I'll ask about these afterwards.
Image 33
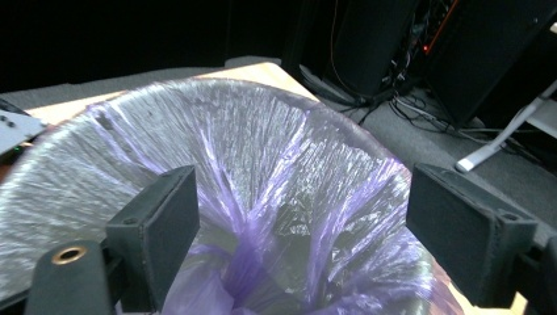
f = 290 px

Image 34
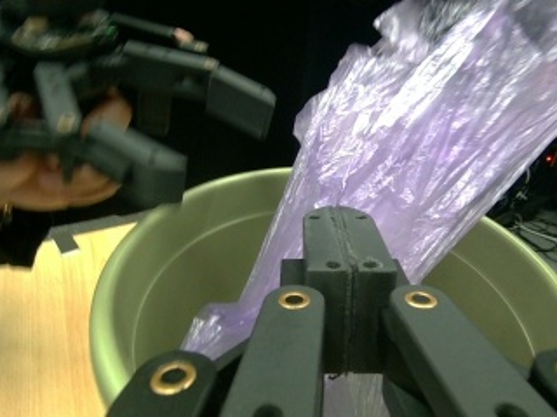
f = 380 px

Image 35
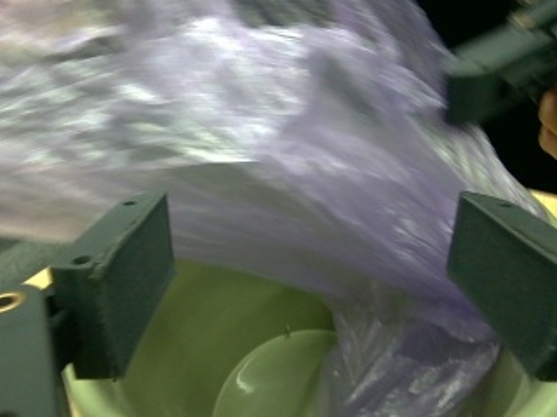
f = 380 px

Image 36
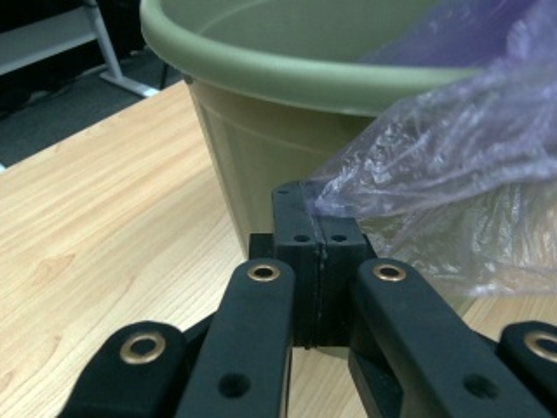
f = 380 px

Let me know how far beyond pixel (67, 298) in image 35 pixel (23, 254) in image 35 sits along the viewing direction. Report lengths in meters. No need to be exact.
1.4
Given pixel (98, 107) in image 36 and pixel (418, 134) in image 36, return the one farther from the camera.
pixel (98, 107) in image 36
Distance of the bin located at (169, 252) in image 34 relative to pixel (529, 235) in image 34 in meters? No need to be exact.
1.9
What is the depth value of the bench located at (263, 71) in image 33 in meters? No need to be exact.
0.6
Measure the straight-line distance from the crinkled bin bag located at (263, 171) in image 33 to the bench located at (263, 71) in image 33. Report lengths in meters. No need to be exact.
0.5
